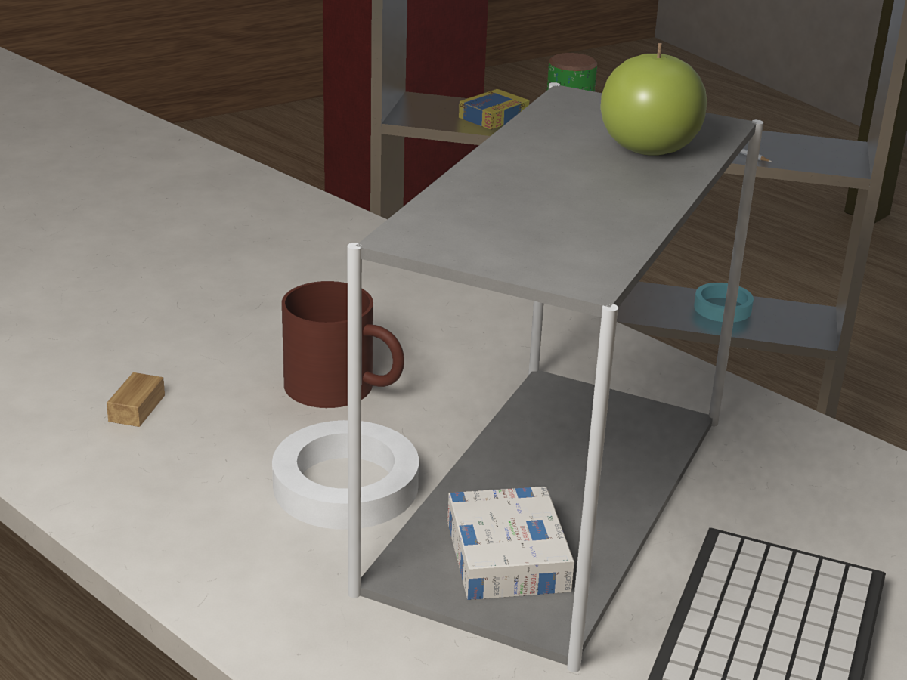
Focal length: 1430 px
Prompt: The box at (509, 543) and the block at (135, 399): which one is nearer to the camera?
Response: the box

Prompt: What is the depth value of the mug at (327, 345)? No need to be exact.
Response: 119 cm

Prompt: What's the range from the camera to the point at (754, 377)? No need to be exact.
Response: 277 cm

